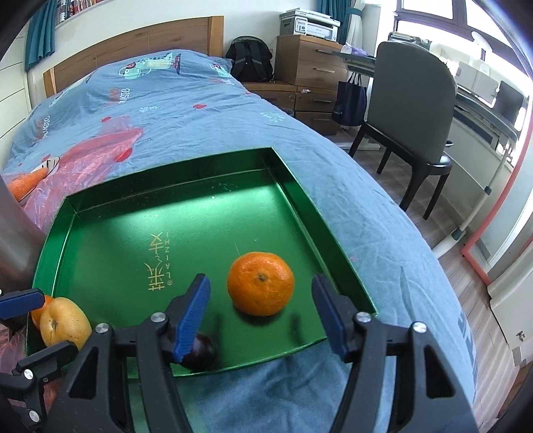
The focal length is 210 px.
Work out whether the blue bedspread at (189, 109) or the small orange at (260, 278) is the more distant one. The blue bedspread
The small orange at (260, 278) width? 4.5 cm
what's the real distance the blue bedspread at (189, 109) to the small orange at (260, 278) 55.5 cm
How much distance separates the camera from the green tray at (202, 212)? 21.0 cm
